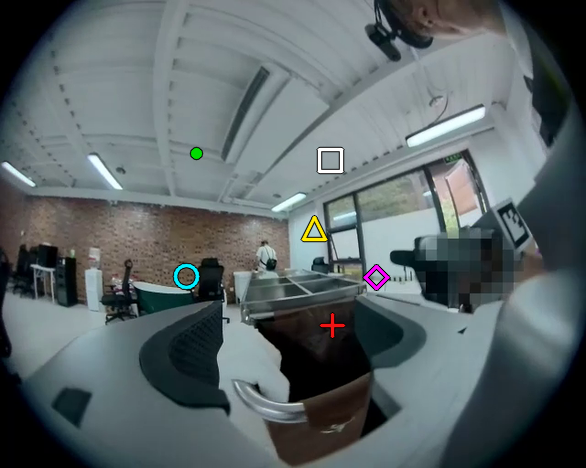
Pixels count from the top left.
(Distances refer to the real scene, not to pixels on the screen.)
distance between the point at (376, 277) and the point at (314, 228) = 2.04 m
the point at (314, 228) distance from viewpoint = 3.87 m
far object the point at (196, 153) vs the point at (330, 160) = the point at (330, 160)
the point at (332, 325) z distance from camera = 0.35 m
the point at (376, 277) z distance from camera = 2.67 m
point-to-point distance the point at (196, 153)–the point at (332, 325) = 2.70 m
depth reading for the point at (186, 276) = 2.75 m
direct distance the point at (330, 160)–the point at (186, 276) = 4.07 m
